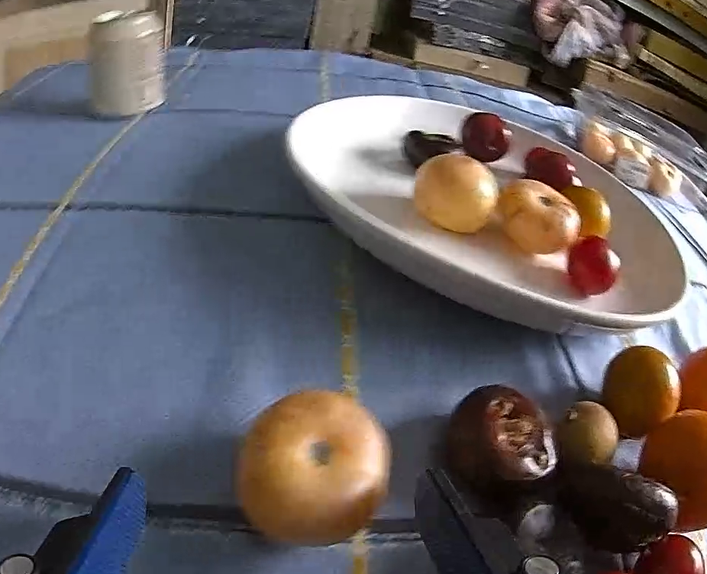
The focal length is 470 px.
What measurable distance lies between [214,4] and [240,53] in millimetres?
800

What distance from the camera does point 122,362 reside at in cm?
15.8

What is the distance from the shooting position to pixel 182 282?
0.640ft

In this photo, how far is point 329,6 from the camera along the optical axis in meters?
1.147

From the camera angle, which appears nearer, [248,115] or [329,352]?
[329,352]

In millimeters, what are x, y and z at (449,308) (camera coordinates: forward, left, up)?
(213, -44, -9)

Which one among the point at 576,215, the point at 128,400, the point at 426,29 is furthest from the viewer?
the point at 426,29

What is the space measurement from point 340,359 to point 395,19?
54.59 inches

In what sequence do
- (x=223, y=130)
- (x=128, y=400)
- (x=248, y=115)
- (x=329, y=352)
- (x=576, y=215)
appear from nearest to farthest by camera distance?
(x=128, y=400) < (x=329, y=352) < (x=576, y=215) < (x=223, y=130) < (x=248, y=115)

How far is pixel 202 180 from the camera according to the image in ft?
0.876

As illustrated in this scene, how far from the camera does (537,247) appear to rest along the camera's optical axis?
23.7cm

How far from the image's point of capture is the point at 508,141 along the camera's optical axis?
0.331m

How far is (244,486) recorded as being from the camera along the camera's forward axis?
0.112 metres

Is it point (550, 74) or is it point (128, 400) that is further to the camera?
point (550, 74)

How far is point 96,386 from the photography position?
14.7cm

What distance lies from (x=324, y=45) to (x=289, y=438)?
1327mm

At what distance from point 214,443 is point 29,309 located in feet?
0.351

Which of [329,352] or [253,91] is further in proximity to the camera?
[253,91]

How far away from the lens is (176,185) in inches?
10.20

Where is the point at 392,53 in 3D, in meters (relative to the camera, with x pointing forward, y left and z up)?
(1.252, -0.132, 0.681)

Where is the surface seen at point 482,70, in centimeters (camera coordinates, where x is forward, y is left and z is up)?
(123.7, -38.9, 63.4)

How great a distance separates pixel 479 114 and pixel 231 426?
29.0cm

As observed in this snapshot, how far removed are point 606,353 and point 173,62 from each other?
20.31 inches
